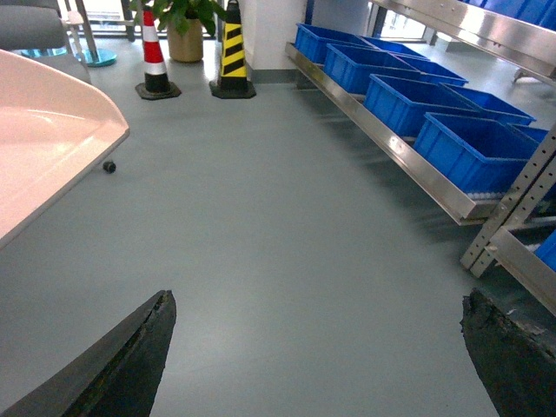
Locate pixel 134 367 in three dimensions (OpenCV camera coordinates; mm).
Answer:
(-33, 34, 78)

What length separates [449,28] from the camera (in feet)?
4.023

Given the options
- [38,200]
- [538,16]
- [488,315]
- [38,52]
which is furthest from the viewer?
[38,52]

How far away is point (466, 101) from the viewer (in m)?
1.840

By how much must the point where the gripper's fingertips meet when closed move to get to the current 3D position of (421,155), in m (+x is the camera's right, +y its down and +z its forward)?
(0.598, -0.289, 1.429)

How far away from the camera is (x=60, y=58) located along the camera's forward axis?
1.681 metres

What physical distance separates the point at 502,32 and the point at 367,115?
31.16 inches

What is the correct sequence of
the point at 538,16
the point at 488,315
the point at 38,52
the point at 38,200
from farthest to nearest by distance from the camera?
the point at 38,52, the point at 538,16, the point at 38,200, the point at 488,315

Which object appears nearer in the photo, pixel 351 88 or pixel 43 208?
pixel 43 208

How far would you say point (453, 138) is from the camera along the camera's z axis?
4.476 ft

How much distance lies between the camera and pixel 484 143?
1.740m

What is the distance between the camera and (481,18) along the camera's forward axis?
110.6 cm

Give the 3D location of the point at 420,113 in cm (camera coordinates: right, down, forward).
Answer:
(63.3, -47.2, 160.2)

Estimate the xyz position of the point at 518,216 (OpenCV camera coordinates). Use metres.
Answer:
(0.862, 0.005, 1.272)

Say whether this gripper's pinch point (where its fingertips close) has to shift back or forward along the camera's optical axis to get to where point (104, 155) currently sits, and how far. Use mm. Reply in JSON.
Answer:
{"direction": "forward", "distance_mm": 197}

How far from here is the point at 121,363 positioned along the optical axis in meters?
0.073

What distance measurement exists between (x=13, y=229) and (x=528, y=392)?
0.958 ft

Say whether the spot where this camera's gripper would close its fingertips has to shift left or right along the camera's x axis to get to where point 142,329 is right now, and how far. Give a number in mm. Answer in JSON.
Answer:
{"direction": "left", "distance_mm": 42}

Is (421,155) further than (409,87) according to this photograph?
No

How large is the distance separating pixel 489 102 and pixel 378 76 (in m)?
0.910

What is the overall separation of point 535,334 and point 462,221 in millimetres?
1419

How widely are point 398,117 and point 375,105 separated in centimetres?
19.3

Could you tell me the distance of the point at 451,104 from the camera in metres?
1.903

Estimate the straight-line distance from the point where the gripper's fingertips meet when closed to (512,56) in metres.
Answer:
1.272

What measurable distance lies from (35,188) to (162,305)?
225 millimetres

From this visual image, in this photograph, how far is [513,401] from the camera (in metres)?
0.080

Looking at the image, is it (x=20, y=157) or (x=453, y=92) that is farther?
(x=453, y=92)
